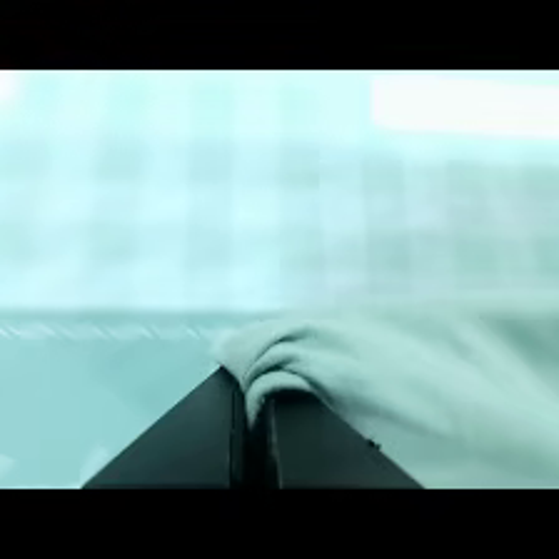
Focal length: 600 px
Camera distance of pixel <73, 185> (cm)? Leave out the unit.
49.4
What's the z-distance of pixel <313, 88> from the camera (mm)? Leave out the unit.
572
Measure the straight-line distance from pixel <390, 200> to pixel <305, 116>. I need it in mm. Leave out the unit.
114
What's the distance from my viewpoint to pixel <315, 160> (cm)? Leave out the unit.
54.2
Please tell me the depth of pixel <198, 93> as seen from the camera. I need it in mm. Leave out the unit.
546
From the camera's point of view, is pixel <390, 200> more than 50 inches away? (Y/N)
N
